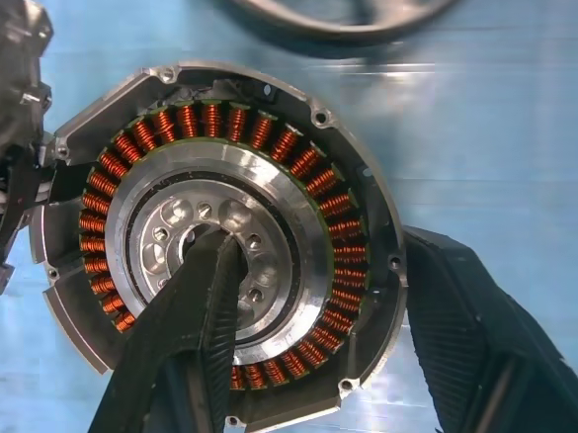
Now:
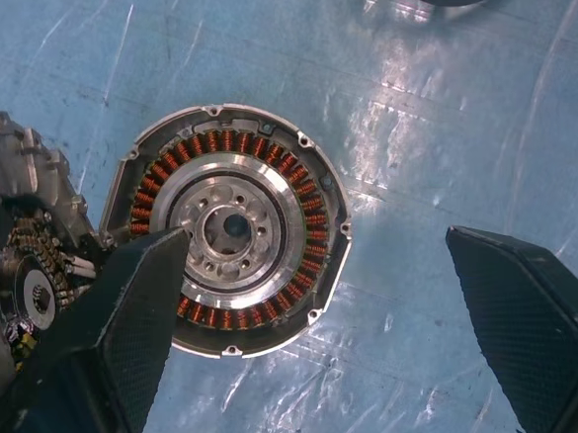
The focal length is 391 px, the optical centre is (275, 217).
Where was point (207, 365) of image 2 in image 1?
out of view
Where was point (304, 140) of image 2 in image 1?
moved
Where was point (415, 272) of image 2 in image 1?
hidden
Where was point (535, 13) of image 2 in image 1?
[518, 5]
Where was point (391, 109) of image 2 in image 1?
hidden
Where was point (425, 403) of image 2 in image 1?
out of view
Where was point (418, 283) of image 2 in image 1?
hidden
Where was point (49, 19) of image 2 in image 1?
out of view
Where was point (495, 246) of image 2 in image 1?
on the gripper
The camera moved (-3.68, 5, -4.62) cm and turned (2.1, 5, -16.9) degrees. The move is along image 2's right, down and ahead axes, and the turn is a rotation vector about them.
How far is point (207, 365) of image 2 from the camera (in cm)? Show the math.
Match in image 1: out of view, so can't triangulate
Depth ~ 18.8 cm
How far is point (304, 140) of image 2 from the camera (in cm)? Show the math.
Match in image 1: it moved, so can't triangulate
Depth ~ 14.0 cm
